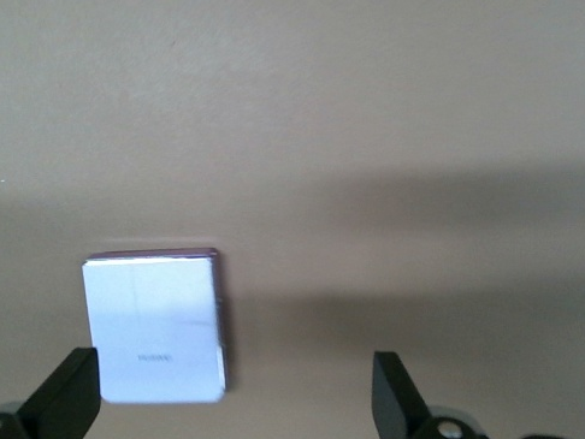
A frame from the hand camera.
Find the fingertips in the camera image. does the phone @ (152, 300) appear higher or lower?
higher
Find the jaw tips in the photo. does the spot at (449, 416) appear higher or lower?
lower
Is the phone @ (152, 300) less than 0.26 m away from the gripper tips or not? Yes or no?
yes
